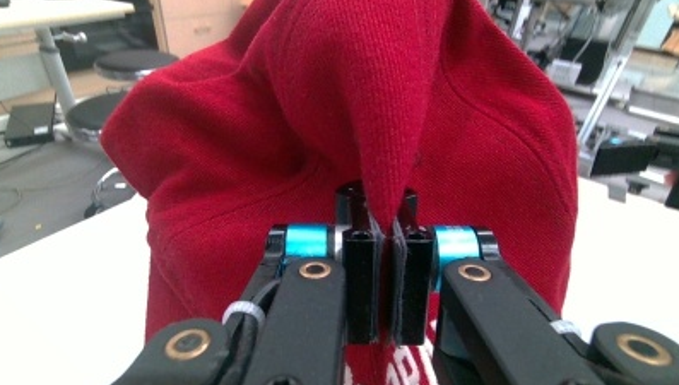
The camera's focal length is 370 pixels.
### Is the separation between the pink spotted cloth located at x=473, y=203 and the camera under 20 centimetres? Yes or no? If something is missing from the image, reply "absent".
absent

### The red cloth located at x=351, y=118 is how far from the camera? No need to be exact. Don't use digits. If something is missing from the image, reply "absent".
ten centimetres

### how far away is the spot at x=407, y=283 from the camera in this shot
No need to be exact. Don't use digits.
eight centimetres

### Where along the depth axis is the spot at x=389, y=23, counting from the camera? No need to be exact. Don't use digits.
nine centimetres

